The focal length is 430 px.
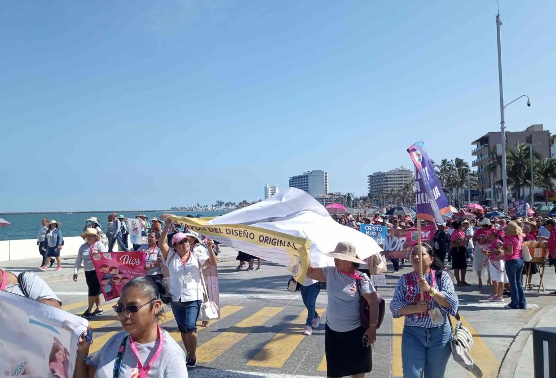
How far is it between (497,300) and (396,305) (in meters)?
7.32

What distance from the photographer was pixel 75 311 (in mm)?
9757

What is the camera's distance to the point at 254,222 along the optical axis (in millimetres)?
5573

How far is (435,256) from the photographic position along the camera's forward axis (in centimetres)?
433

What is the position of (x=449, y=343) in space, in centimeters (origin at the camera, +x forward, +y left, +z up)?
(403, -162, -146)

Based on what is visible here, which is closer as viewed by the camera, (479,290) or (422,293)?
(422,293)

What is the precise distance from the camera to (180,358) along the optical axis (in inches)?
95.6

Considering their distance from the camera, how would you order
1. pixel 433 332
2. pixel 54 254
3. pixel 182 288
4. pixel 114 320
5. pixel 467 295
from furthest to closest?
pixel 54 254, pixel 467 295, pixel 114 320, pixel 182 288, pixel 433 332

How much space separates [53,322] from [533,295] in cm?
1173

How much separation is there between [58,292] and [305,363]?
9.21 meters

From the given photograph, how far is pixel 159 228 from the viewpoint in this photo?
12.5m

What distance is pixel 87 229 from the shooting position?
9170 mm

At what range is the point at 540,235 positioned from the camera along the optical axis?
1730cm

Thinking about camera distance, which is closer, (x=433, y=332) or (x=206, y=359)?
(x=433, y=332)

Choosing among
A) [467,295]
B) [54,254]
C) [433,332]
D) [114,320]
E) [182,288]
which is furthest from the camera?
[54,254]

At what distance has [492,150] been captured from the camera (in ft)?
257

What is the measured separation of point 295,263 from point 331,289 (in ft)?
1.94

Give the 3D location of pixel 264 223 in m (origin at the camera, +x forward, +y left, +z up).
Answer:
(5.29, 0.17, -0.43)

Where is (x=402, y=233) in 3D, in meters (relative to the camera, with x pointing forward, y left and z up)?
(15.11, -4.40, -1.58)

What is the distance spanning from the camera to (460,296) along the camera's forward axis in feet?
35.5

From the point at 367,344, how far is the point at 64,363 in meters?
2.90

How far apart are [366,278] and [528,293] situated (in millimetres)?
8958
